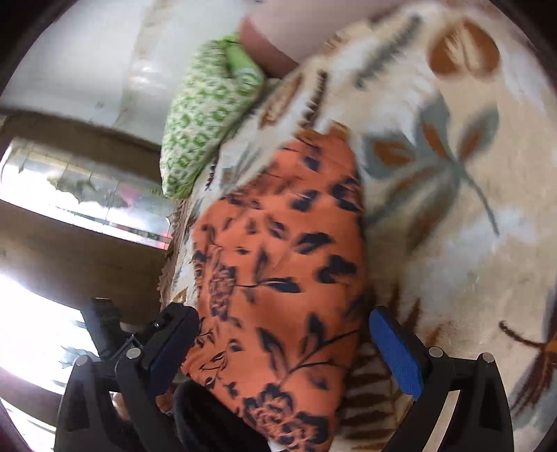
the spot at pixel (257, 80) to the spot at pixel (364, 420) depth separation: 244 mm.
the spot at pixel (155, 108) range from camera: 802 mm.
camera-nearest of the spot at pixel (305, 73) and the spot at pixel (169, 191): The spot at pixel (305, 73).
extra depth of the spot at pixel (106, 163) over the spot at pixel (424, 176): 659 mm.
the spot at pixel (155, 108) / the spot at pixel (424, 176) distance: 1204 mm.
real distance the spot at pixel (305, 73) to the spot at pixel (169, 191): 515 mm.
